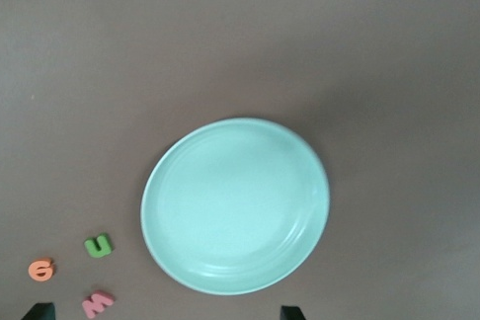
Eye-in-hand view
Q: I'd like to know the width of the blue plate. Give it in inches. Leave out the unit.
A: 8
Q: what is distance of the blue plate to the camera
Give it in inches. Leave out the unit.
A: 16
